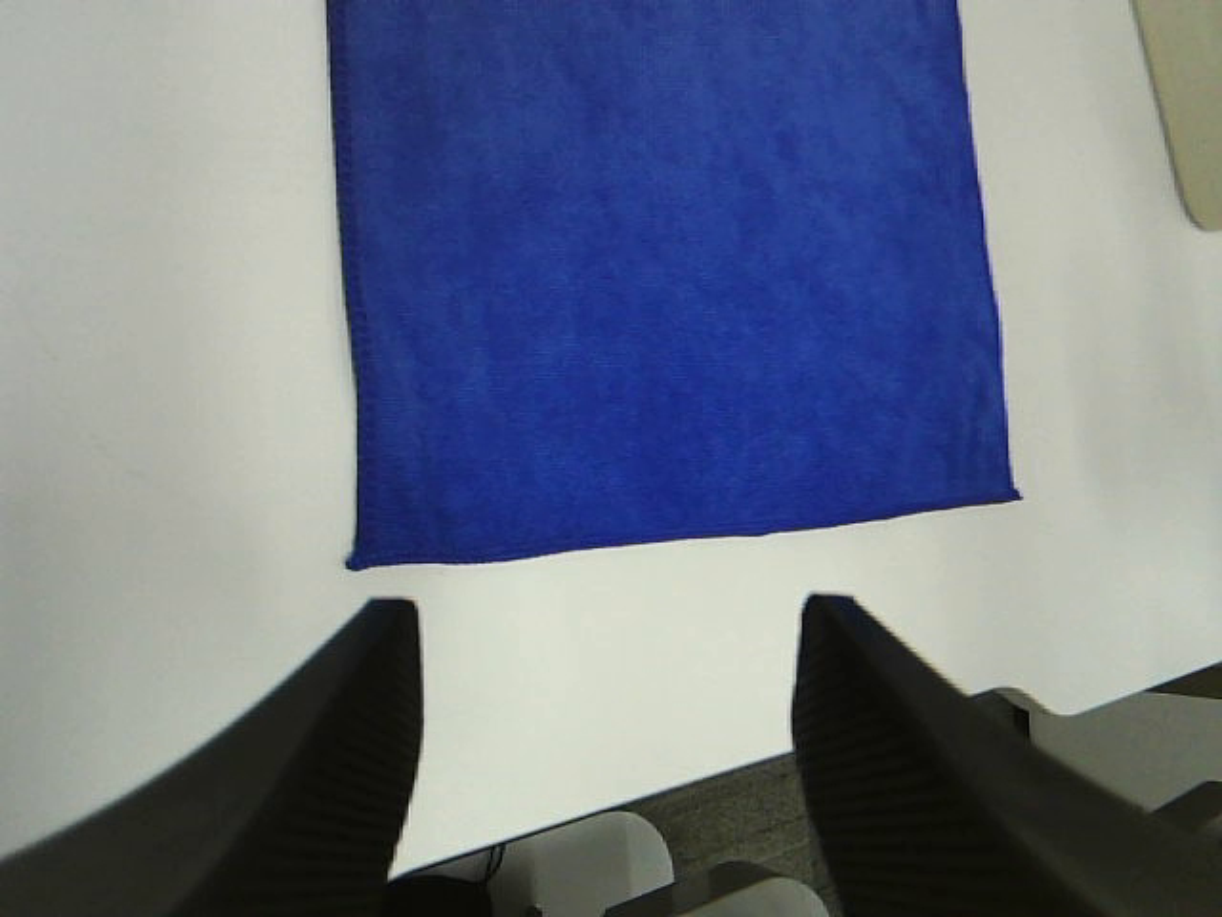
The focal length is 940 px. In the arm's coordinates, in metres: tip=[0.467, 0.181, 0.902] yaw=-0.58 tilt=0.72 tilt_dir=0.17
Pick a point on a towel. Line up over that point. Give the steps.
Towel: at (669, 287)
Spot straight below the gripper: (258, 580)
Error right in the picture ≈ 0.146 m
Error up in the picture ≈ 0.107 m
Picture right, in the arm's axes = (cos(yaw), sin(yaw)) = (cos(-0.58), sin(-0.58)) = (0.836, -0.548)
Picture up, in the arm's axes = (-sin(yaw), cos(yaw)) = (0.548, 0.836)
Move = error right × picture right + error up × picture up = 0.146 × (0.836, -0.548) + 0.107 × (0.548, 0.836) = (0.181, 0.009) m
New position = tip + move = (0.467, 0.181) + (0.181, 0.009) = (0.648, 0.190) m
Distance to move = √(0.181² + 0.009²) = 0.181 m
Lined up before moving (within 0.02 m)? 0.181 ≥ 0.02, so no
